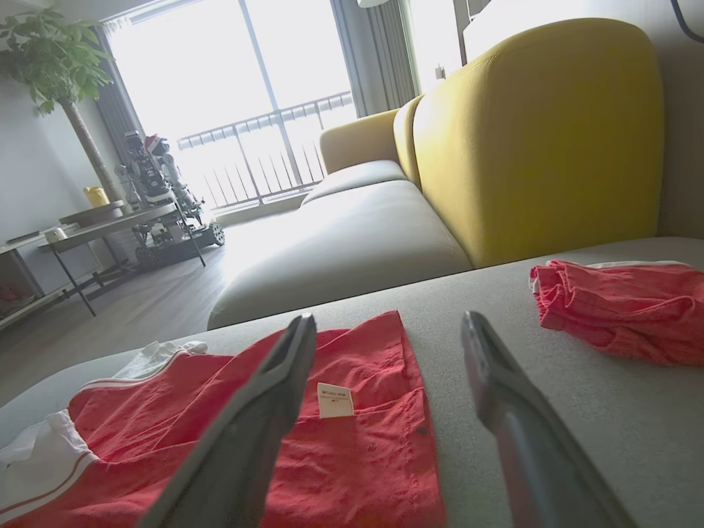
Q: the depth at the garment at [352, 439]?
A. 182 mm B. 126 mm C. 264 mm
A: C
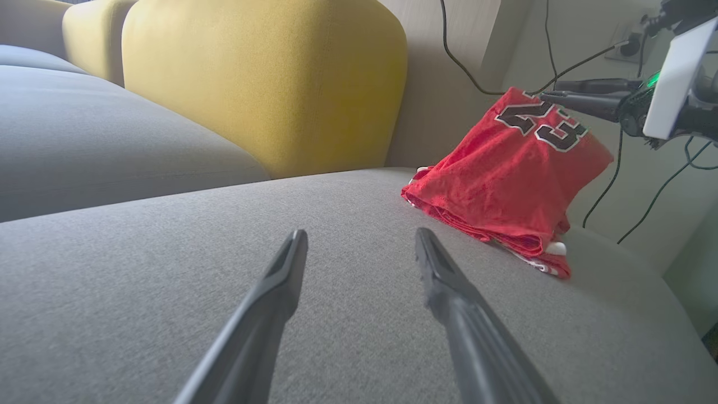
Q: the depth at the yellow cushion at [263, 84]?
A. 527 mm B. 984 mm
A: A
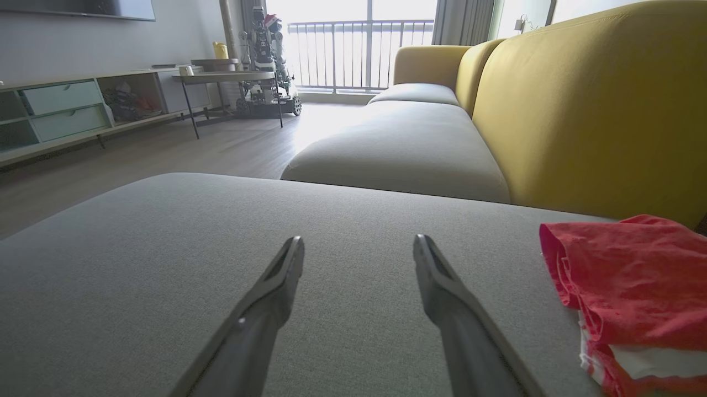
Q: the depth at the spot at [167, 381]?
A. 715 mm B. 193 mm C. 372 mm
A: B
